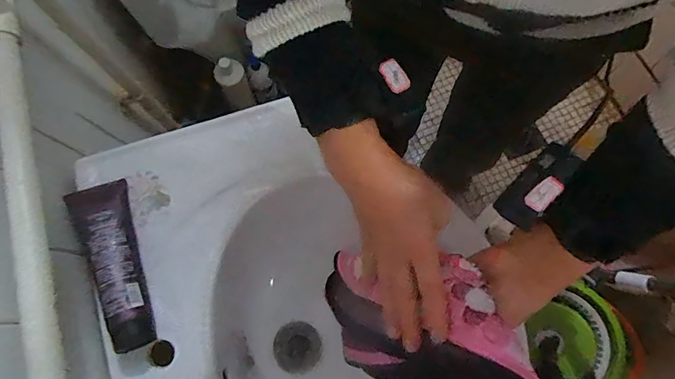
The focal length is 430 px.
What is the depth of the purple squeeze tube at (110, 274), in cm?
47.3
